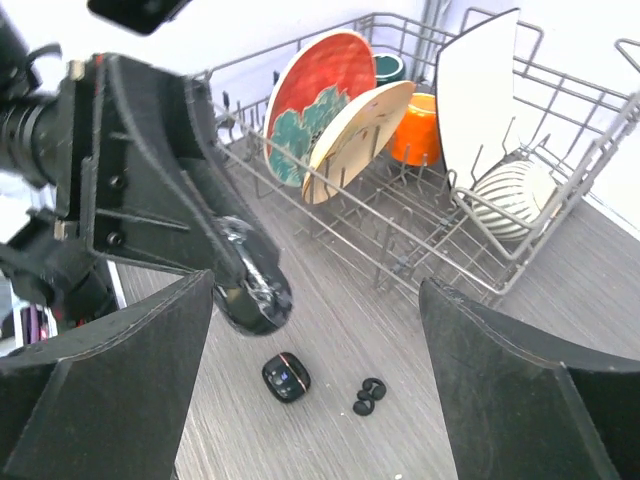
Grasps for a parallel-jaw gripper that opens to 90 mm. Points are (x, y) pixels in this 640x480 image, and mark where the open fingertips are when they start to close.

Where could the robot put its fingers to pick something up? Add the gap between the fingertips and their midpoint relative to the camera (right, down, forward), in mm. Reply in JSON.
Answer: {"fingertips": [[261, 398], [310, 363]], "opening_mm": 65, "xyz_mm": [-39, 157, 436]}

